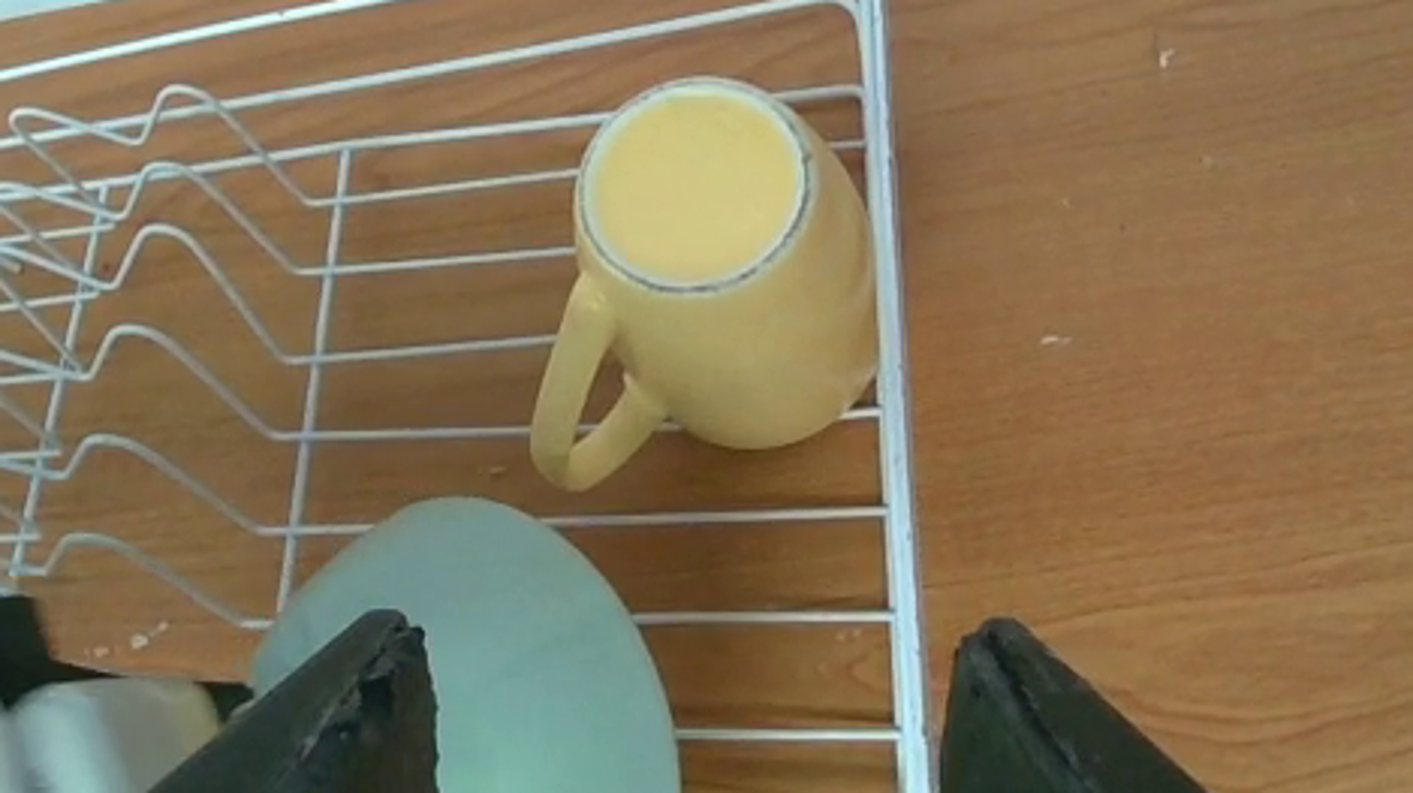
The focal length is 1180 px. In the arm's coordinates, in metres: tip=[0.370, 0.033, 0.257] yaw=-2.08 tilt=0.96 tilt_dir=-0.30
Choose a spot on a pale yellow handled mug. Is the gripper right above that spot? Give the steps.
Pale yellow handled mug: at (724, 284)
Where the gripper would land: (967, 774)
Error right in the picture ≈ -0.033 m
Error up in the picture ≈ 0.096 m
Picture right, in the arm's axes = (cos(yaw), sin(yaw)) = (cos(-2.08), sin(-2.08)) = (-0.487, -0.873)
Picture up, in the arm's axes = (-sin(yaw), cos(yaw)) = (0.873, -0.487)
Move = error right * picture right + error up * picture up = -0.033 * (-0.487, -0.873) + 0.096 * (0.873, -0.487) = (0.100, -0.018) m
Goal = tip + move = (0.370, 0.033) + (0.100, -0.018) = (0.470, 0.015) m
Distance to move = sqrt(0.100^2 + (-0.018)^2) = 0.102 m
Lined up (within 0.02 m)? 0.102 >= 0.02, so no
